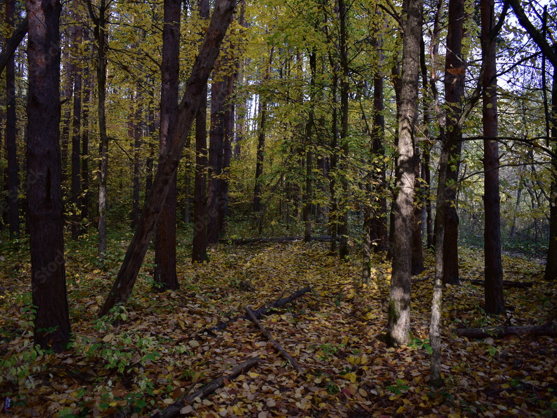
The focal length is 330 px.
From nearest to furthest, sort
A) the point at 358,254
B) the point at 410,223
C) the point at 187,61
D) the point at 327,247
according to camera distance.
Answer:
1. the point at 410,223
2. the point at 187,61
3. the point at 358,254
4. the point at 327,247

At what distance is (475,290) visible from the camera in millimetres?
8180

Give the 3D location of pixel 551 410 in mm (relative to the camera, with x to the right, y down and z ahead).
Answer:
(3208, 2369, 3891)

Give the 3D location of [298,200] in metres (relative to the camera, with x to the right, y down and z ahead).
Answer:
(1.18, -0.52, 19.42)

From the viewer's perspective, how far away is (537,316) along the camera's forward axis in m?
6.42

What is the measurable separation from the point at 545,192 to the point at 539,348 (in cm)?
283

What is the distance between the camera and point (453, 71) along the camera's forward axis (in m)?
3.96

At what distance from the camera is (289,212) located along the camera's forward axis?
22.4 metres

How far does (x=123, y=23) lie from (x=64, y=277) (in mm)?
6507

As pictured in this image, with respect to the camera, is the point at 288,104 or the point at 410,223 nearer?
the point at 410,223

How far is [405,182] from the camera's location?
17.5 ft

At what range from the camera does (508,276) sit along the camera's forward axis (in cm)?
967

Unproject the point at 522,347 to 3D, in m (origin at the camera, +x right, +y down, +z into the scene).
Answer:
(4.00, 2.28, 5.42)

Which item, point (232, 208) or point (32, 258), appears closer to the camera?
point (32, 258)

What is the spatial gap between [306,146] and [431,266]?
561 centimetres

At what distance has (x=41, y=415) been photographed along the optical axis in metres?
3.29

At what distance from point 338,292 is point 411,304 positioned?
1724mm

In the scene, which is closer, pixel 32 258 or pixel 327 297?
pixel 32 258

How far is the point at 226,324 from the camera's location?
609cm

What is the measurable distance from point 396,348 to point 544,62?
7016 mm

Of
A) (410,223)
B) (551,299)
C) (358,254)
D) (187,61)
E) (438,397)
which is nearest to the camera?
(438,397)

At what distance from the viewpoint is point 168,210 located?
759cm

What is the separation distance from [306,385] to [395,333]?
190cm
